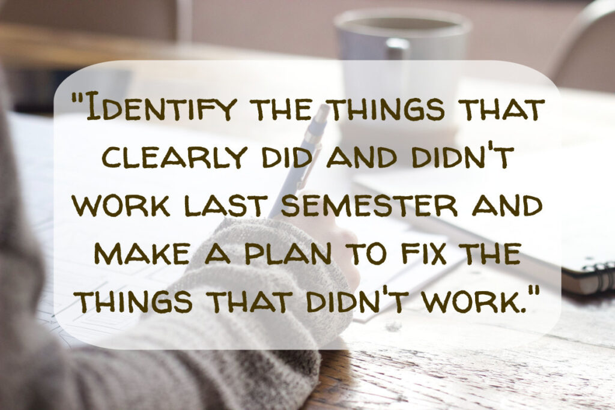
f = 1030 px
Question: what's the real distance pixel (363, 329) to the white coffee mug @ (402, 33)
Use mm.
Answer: 256 millimeters

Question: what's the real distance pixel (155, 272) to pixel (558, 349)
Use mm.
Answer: 204 millimeters

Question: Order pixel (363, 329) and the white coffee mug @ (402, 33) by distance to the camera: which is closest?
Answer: pixel (363, 329)

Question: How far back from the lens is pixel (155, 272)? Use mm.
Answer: 528 millimeters

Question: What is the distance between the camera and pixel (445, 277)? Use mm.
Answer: 541 millimeters

